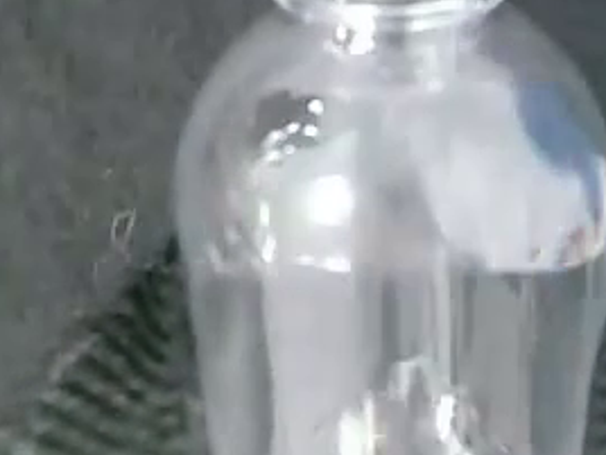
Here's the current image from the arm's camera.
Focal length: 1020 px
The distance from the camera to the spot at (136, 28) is 17.0cm.
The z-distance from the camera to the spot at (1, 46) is 17.3cm.
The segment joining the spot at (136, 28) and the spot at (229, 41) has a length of 1.5cm.
